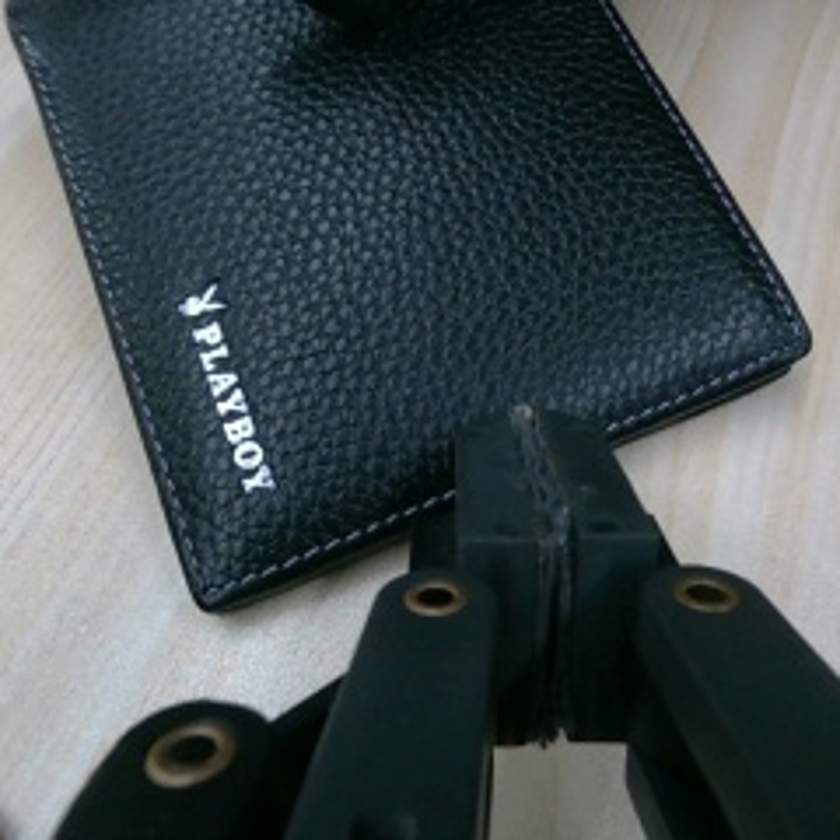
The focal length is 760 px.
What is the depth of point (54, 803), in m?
0.10
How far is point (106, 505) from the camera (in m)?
0.12
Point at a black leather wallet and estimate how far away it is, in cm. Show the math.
Pixel: (414, 225)
Edge pixels: (107, 308), (684, 123)
Size in pixels = sqrt((684 - 107)^2 + (308 - 123)^2) = 606 px
Actual size ≈ 9.8 cm
Distance = focal length * actual size / size in pixels = 760 * 9.8 / 606 = 12.3 cm
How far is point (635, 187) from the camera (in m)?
0.12
